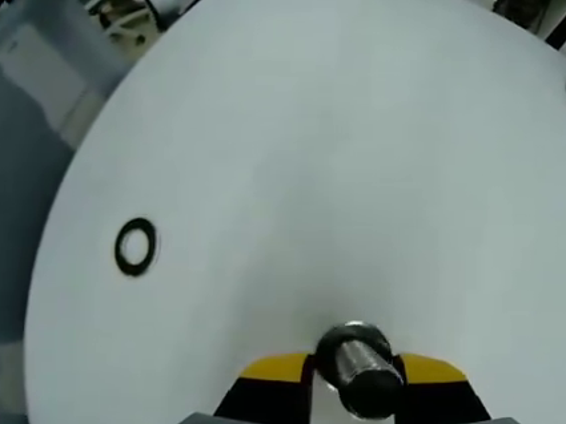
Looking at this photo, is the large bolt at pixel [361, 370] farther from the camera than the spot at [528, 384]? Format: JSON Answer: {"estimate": false}
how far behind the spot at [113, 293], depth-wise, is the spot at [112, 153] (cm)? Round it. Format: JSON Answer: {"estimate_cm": 3}
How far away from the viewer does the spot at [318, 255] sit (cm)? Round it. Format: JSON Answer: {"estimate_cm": 14}
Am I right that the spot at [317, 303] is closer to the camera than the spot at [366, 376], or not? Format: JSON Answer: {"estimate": false}
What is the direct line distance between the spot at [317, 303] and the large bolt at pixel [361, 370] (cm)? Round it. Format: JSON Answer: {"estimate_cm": 7}
